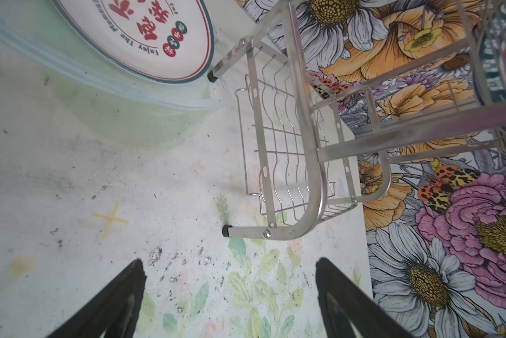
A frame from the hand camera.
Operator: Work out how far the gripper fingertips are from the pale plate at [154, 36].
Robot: 28.4cm.
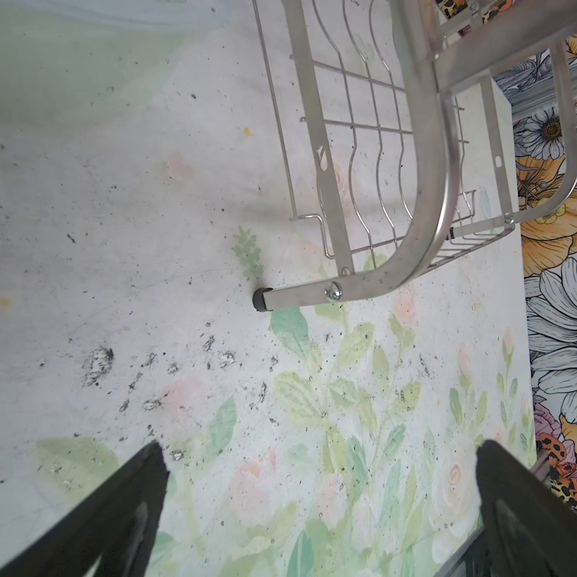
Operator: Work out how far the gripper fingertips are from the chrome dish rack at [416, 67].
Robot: 12.5cm.
